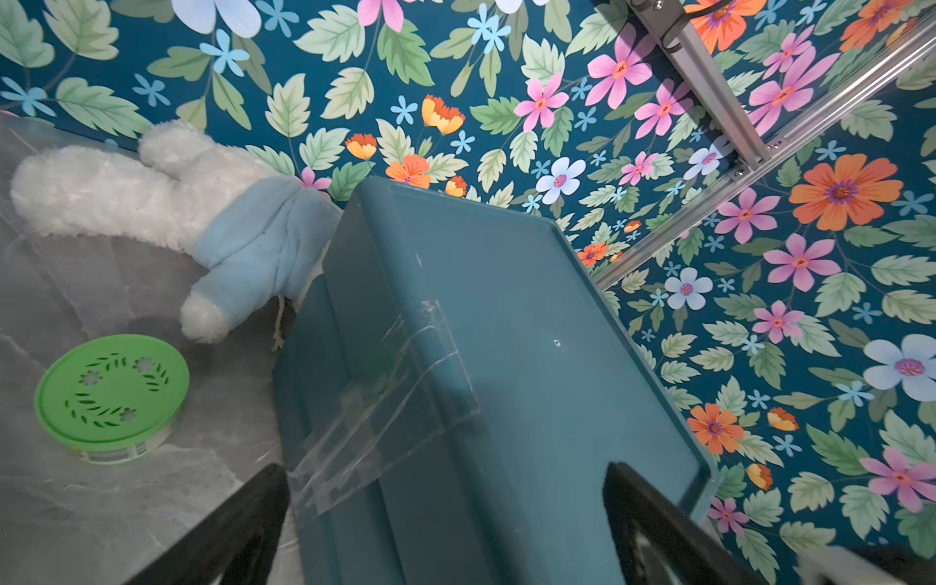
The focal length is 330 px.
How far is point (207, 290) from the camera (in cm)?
25.7
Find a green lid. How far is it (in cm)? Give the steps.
Pixel: (112, 391)
Endpoints: (93, 341), (132, 444)
Apparent size = √((132 - 93)² + (444 - 341)²) = 110 px
Physical size ≈ 6.9 cm
Distance from the camera = focal length × physical size / apparent size = 330 × 6.9 / 110 = 20.7 cm
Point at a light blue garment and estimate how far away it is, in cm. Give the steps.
Pixel: (261, 244)
Endpoints: (214, 303), (319, 192)
Apparent size = √((319 - 214)² + (303 - 192)²) = 153 px
Physical size ≈ 12.5 cm
Distance from the camera = focal length × physical size / apparent size = 330 × 12.5 / 153 = 27.0 cm
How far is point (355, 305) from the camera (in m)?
0.18
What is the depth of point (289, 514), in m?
0.08
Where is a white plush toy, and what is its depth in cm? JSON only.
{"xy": [203, 202], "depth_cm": 27.4}
